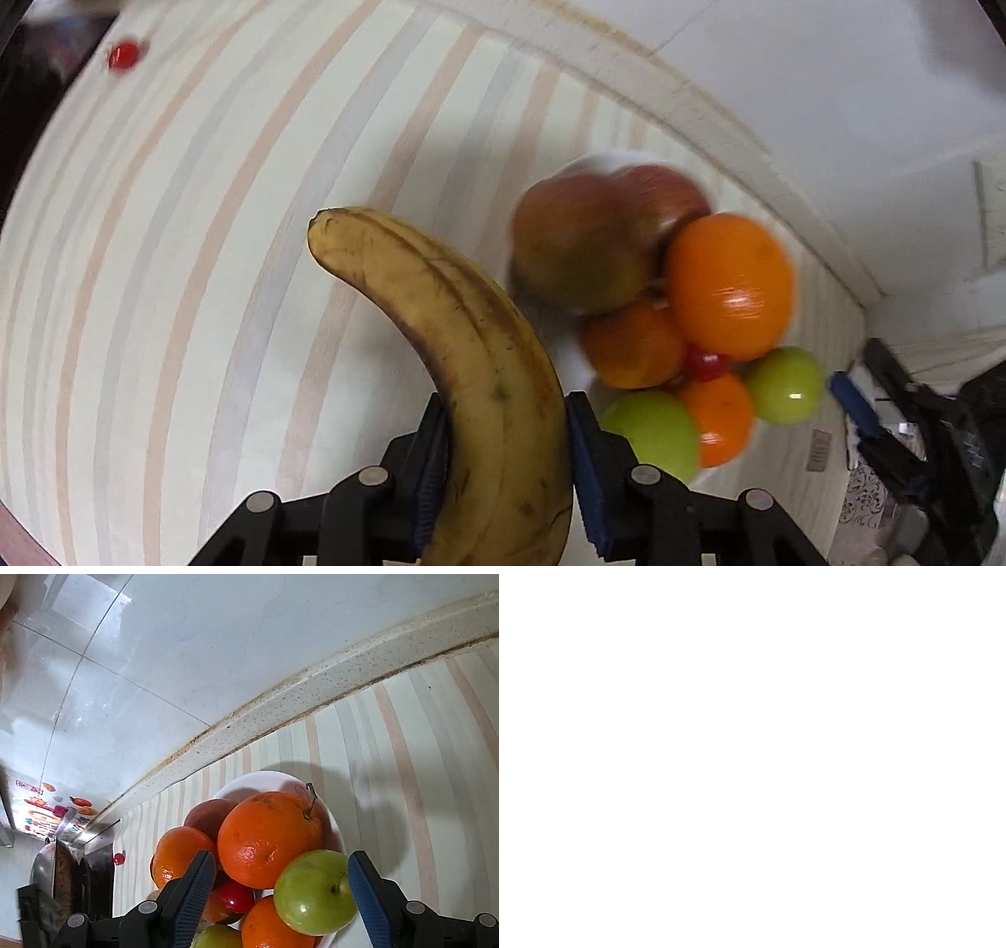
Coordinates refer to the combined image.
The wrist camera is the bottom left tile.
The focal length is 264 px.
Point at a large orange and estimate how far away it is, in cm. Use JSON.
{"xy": [266, 839], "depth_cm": 17.6}
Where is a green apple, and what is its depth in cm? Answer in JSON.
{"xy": [314, 892], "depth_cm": 13.4}
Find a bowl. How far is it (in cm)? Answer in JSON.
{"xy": [336, 835], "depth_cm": 19.2}
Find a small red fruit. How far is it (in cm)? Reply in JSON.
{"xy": [238, 897], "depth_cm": 19.9}
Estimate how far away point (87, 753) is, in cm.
34.2
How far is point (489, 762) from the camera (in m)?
0.157
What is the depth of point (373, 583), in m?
0.158
